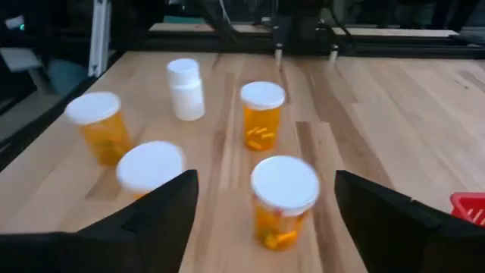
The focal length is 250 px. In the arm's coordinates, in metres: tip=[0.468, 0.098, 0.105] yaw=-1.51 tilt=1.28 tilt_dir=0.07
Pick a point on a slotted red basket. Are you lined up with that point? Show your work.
Slotted red basket: pixel (467, 201)
Spot straight below the gripper: below the image
Gap right in the image ~ 0.140 m
Gap up in the image ~ 0.032 m
Image right, in the arm's axes = (cos(yaw), sin(yaw)) = (cos(-1.51), sin(-1.51)) = (0.061, -0.998)
Image up, in the arm's axes = (-sin(yaw), cos(yaw)) = (0.998, 0.061)
Move = gap right * image right + gap up * image up = 0.140 * (0.061, -0.998) + 0.032 * (0.998, 0.061) = (0.040, -0.138) m
Target = tip + move = (0.468, 0.098) + (0.040, -0.138) = (0.508, -0.040) m
Length of the move = sqrt(0.040**2 + (-0.138)**2) = 0.144 m
Lined up (within 0.02 m)? 0.144 >= 0.02, so no
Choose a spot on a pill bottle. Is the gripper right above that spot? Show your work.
Pill bottle: pixel (285, 184)
Spot straight below the gripper: below the image
Gap right in the image ~ 0.014 m
Gap up in the image ~ 0.036 m
Image right, in the arm's axes = (cos(yaw), sin(yaw)) = (cos(-1.51), sin(-1.51)) = (0.061, -0.998)
Image up, in the arm's axes = (-sin(yaw), cos(yaw)) = (0.998, 0.061)
Move = gap right * image right + gap up * image up = 0.014 * (0.061, -0.998) + 0.036 * (0.998, 0.061) = (0.037, -0.012) m
Target = tip + move = (0.468, 0.098) + (0.037, -0.012) = (0.505, 0.086) m
Length of the move = sqrt(0.037**2 + (-0.012)**2) = 0.039 m
Lined up (within 0.02 m)? 0.039 >= 0.02, so no
